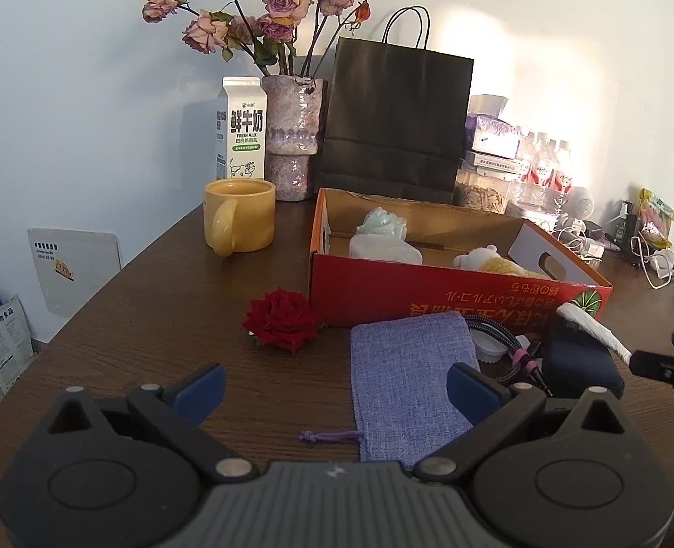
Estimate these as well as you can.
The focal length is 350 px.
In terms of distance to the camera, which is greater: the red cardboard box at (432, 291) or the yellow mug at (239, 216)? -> The yellow mug.
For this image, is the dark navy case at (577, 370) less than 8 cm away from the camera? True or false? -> False.
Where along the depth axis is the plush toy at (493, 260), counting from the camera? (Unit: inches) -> 13.8 in.
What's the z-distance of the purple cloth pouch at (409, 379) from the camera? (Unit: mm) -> 238 mm.
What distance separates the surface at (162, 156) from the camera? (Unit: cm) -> 73.3 cm.
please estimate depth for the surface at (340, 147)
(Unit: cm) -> 61.4 cm.
